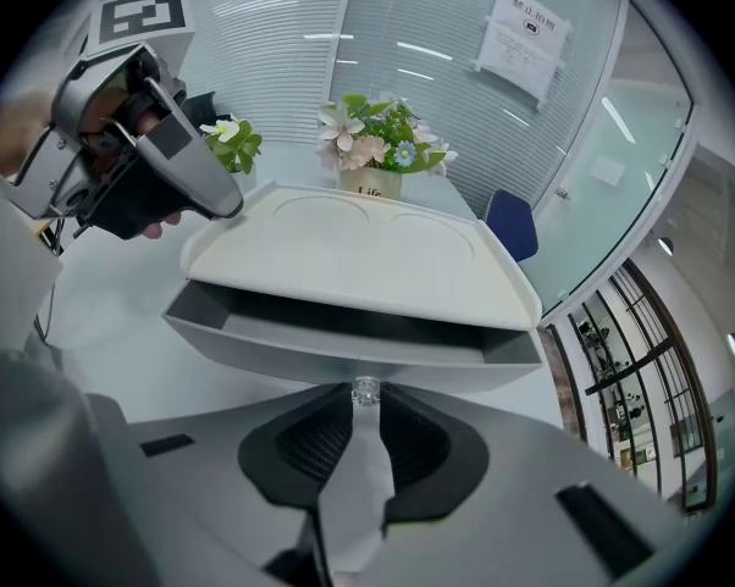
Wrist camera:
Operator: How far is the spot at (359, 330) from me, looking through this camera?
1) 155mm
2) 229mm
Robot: 1
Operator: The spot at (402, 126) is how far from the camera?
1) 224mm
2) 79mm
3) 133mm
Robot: 1
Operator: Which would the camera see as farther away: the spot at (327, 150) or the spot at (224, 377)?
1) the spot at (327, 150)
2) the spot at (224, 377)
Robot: 1
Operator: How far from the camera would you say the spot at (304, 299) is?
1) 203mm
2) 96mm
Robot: 2
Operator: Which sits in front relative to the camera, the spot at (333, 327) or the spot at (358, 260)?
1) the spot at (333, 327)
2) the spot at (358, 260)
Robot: 2
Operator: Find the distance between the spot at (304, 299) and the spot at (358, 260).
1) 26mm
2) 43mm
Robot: 2
